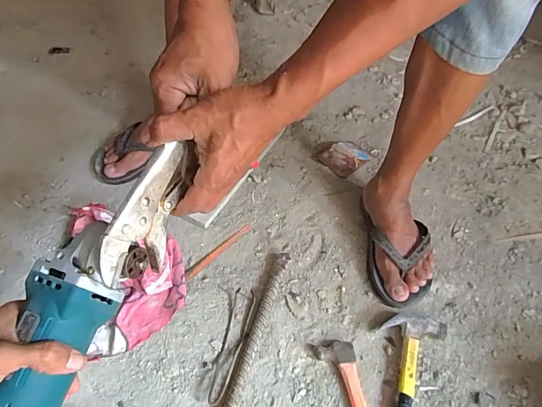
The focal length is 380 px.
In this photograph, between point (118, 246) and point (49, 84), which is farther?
point (49, 84)

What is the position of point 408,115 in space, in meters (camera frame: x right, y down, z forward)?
(0.186, -0.118, 0.554)

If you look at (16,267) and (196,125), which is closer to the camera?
(196,125)

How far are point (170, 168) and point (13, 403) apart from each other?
0.738 ft

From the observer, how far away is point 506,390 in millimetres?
551

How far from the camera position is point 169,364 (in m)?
0.528

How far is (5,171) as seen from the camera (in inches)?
29.38

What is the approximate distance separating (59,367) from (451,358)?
0.539 meters

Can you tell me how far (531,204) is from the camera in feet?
2.630

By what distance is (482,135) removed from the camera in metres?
0.926

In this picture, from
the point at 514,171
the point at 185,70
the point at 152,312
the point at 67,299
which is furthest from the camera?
the point at 514,171

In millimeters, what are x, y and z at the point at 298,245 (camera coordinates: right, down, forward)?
(45, 78, 680)

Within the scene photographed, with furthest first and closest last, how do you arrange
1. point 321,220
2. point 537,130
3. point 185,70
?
point 537,130 → point 321,220 → point 185,70

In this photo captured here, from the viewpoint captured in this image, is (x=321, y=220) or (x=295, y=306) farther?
(x=321, y=220)

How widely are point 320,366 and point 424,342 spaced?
171 millimetres

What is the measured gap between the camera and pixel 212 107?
0.314 metres

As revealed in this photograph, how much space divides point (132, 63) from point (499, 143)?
0.939 m

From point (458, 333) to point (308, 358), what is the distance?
0.245 meters

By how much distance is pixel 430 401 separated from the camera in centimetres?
53.6

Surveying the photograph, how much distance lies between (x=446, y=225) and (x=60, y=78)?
39.80 inches

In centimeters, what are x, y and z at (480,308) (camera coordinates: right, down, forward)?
(33.8, 17.4, 63.6)

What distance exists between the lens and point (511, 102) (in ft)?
3.278

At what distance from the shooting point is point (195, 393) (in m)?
0.505
